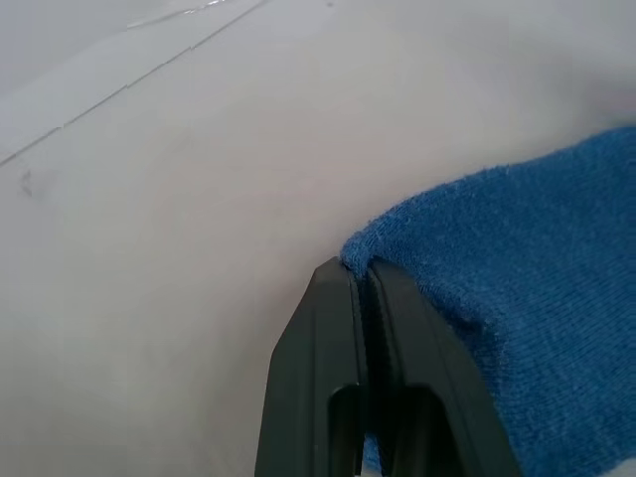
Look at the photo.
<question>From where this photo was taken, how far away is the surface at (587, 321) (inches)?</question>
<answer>Around 3.7 inches.</answer>
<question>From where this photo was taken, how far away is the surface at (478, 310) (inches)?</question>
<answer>Around 3.6 inches.</answer>
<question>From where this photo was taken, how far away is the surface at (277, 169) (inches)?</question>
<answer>Around 4.5 inches.</answer>
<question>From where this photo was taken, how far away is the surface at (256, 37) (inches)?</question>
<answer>Around 5.8 inches.</answer>
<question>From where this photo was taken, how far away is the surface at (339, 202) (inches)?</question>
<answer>Around 4.1 inches.</answer>
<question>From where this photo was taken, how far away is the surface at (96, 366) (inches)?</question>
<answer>Around 3.5 inches.</answer>
